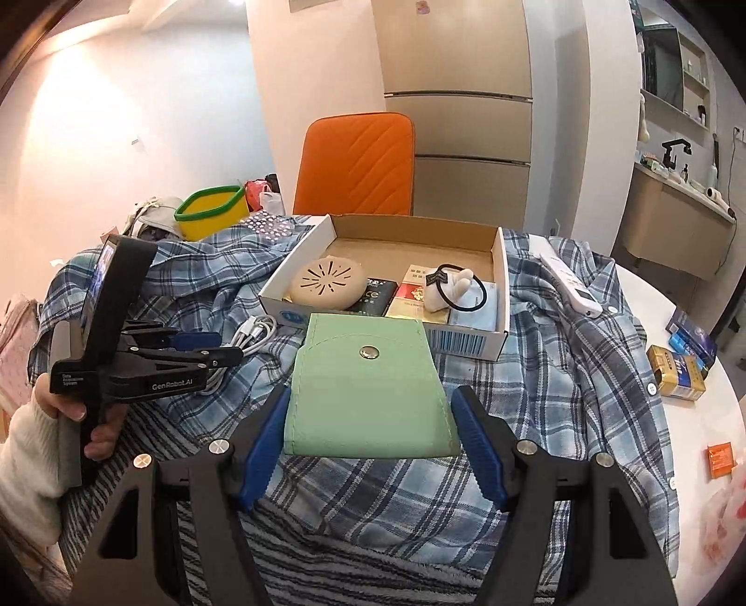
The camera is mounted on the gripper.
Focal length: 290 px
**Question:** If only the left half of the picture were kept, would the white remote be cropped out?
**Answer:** yes

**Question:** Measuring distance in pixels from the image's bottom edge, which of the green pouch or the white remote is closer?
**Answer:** the green pouch

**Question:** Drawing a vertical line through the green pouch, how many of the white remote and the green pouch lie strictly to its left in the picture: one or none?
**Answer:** none

